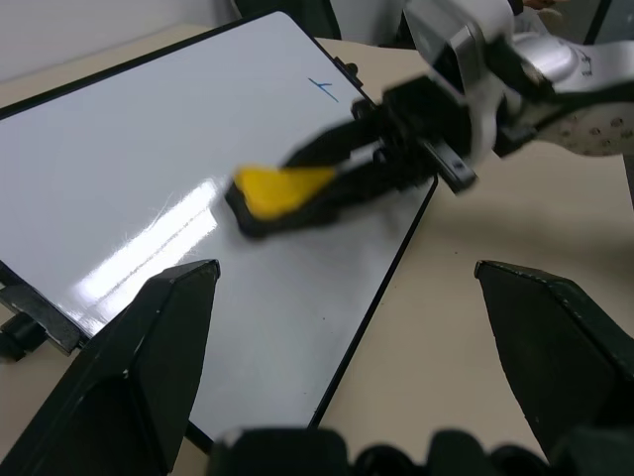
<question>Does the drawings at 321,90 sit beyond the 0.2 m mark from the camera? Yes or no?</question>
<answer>yes</answer>
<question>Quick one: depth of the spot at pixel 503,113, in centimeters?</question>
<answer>21.8 cm</answer>
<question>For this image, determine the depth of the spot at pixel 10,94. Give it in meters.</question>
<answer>0.519 m</answer>
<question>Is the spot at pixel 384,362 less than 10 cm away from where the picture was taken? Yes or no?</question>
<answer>no</answer>
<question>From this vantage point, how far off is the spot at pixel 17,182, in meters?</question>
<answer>0.150 m</answer>
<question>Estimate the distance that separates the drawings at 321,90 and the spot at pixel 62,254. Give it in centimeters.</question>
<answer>20.8 cm</answer>
